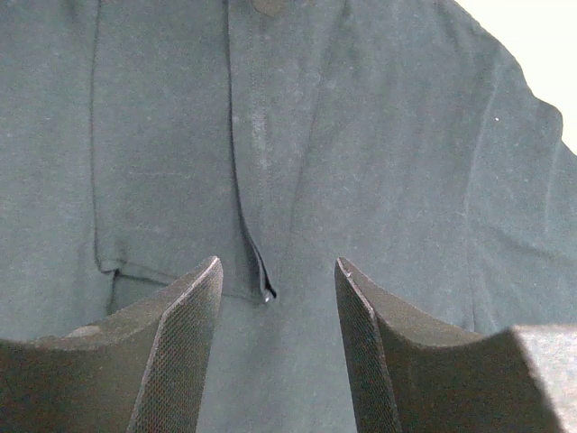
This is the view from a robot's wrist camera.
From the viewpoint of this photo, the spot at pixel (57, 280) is 18.3 cm away.
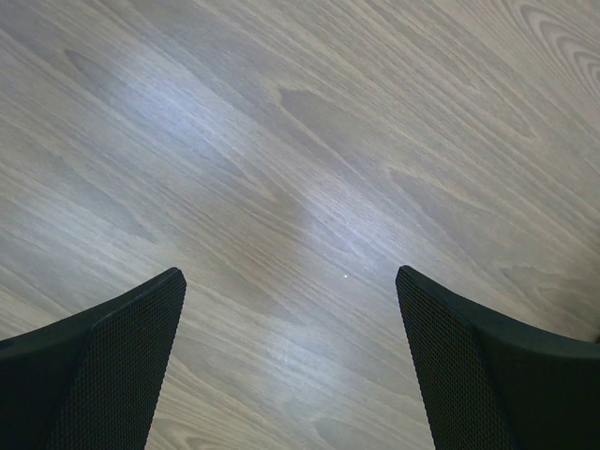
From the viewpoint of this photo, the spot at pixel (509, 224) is 31.8 cm away.
